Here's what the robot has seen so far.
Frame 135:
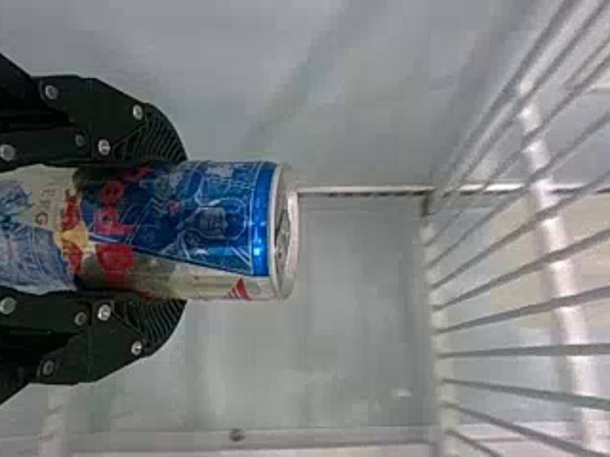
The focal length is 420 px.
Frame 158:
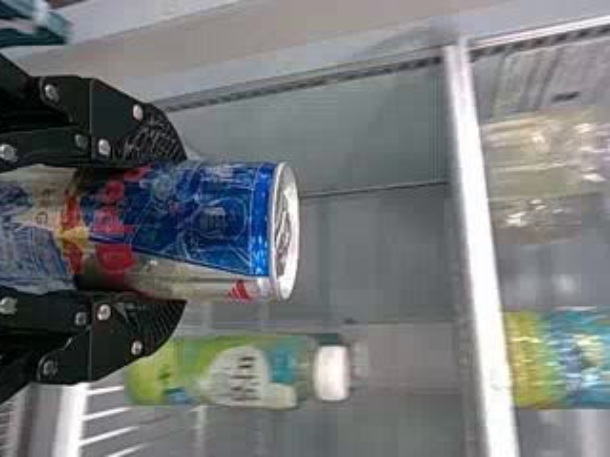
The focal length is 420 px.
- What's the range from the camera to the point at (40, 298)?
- About 109 mm.
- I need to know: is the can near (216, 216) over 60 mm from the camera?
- Yes.
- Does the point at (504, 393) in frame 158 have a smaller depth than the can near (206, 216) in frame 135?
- No.
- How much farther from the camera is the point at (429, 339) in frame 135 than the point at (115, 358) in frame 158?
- 190 mm.
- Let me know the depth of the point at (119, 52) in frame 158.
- About 317 mm.
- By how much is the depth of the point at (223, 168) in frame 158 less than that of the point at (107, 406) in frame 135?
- 173 mm.
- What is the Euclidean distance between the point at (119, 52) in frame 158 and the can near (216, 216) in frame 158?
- About 244 mm.
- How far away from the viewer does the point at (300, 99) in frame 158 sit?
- About 370 mm.
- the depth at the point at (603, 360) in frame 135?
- About 331 mm.
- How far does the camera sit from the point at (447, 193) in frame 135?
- About 300 mm.
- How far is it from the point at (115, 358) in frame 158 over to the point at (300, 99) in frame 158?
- About 287 mm.
